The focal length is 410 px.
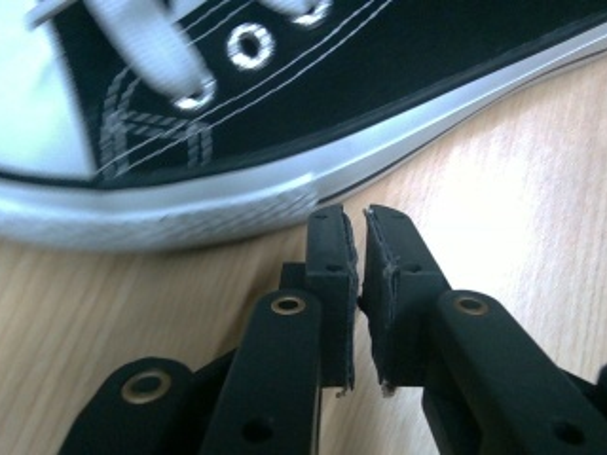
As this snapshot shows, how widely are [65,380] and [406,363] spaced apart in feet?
0.315

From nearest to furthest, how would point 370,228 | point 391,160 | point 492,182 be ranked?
point 370,228, point 391,160, point 492,182

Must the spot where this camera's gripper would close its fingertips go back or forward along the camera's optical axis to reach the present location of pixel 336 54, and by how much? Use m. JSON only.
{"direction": "back", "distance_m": 0.020}

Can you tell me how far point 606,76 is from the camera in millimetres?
144

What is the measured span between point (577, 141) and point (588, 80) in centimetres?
2.6

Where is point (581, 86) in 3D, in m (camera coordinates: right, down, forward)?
(0.099, -0.051, 0.143)

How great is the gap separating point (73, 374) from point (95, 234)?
46 millimetres

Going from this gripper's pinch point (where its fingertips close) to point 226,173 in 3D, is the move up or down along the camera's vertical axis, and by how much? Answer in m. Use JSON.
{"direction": "up", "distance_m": 0.020}

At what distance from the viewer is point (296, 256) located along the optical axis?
0.124 m

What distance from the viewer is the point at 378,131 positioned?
10.2 centimetres

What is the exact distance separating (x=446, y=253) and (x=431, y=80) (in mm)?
53

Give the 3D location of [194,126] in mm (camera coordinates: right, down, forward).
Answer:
(-24, -23, 93)

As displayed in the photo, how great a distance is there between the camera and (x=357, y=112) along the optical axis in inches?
3.90

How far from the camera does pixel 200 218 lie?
101mm

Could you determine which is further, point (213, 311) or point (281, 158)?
point (213, 311)

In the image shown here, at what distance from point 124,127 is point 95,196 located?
1.7 centimetres

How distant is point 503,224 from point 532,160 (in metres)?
0.026

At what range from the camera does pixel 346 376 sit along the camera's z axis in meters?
0.079

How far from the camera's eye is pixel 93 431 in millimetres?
48

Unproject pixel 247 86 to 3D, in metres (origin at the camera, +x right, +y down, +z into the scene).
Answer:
(-0.012, -0.032, 0.092)

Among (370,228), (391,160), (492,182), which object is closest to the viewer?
(370,228)

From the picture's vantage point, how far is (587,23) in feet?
0.373

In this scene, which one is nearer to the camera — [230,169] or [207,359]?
[230,169]

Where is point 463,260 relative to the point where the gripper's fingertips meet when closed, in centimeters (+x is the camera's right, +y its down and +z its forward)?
(3.6, 0.3, 1.3)

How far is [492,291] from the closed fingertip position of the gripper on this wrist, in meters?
0.047

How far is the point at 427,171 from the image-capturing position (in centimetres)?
13.4
